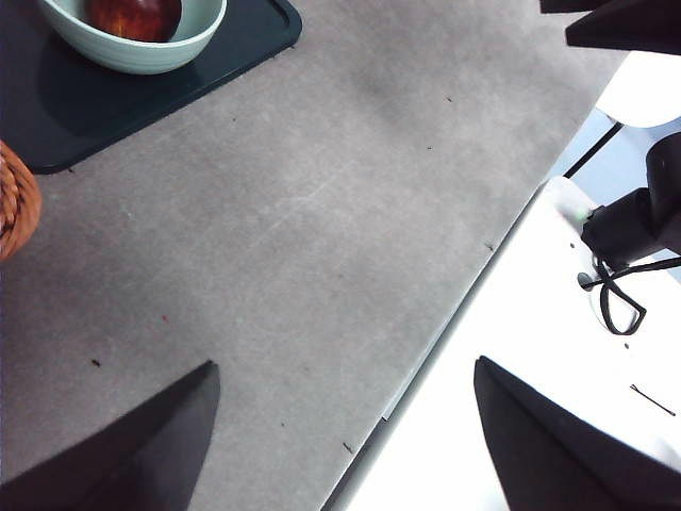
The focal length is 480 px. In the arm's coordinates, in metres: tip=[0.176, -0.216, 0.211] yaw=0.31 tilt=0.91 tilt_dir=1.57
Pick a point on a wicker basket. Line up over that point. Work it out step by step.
Wicker basket: at (19, 194)
Spot straight below the gripper: (228, 455)
Gap right in the picture ≈ -0.120 m
Gap up in the picture ≈ 0.101 m
Picture right, in the arm's axes = (cos(yaw), sin(yaw)) = (cos(0.31), sin(0.31)) = (0.952, 0.305)
Picture up, in the arm's axes = (-sin(yaw), cos(yaw)) = (-0.305, 0.952)
Move = gap right · picture right + gap up · picture up = -0.120 · (0.952, 0.305) + 0.101 · (-0.305, 0.952) = (-0.145, 0.060) m
New position = tip + move = (0.176, -0.216) + (-0.145, 0.060) = (0.031, -0.156) m
Length of the move = √((-0.145)² + 0.060²) = 0.157 m
Lined up already (within 0.02 m)? 0.157 ≥ 0.02, so no
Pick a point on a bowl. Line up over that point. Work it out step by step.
Bowl: at (138, 58)
Spot straight below the gripper: (228, 455)
Gap right in the picture ≈ -0.090 m
Gap up in the picture ≈ 0.220 m
Picture right, in the arm's axes = (cos(yaw), sin(yaw)) = (cos(0.31), sin(0.31)) = (0.952, 0.305)
Picture up, in the arm's axes = (-sin(yaw), cos(yaw)) = (-0.305, 0.952)
Move = gap right · picture right + gap up · picture up = -0.090 · (0.952, 0.305) + 0.220 · (-0.305, 0.952) = (-0.153, 0.182) m
New position = tip + move = (0.176, -0.216) + (-0.153, 0.182) = (0.023, -0.034) m
Length of the move = √((-0.153)² + 0.182²) = 0.238 m
Lined up already (within 0.02 m)? 0.238 ≥ 0.02, so no
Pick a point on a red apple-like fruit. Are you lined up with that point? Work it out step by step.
Red apple-like fruit: at (140, 20)
Spot straight below the gripper: (228, 455)
Gap right in the picture ≈ -0.095 m
Gap up in the picture ≈ 0.249 m
Picture right, in the arm's axes = (cos(yaw), sin(yaw)) = (cos(0.31), sin(0.31)) = (0.952, 0.305)
Picture up, in the arm's axes = (-sin(yaw), cos(yaw)) = (-0.305, 0.952)
Move = gap right · picture right + gap up · picture up = -0.095 · (0.952, 0.305) + 0.249 · (-0.305, 0.952) = (-0.166, 0.208) m
New position = tip + move = (0.176, -0.216) + (-0.166, 0.208) = (0.010, -0.008) m
Length of the move = √((-0.166)² + 0.208²) = 0.266 m
Lined up (within 0.02 m)? 0.266 ≥ 0.02, so no
